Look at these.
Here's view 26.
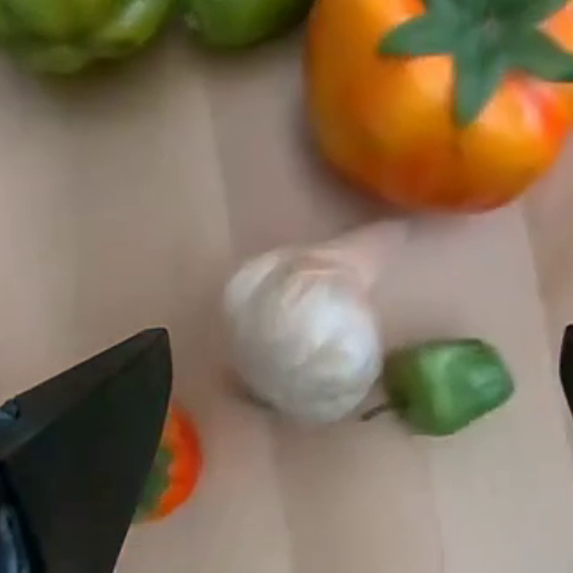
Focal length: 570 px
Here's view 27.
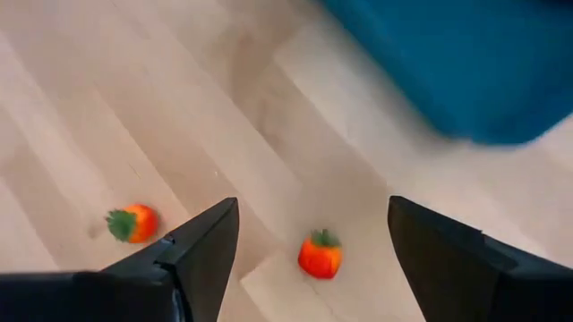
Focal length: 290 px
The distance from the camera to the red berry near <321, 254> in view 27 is 196 mm.
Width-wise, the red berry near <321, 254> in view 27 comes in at 30 mm.
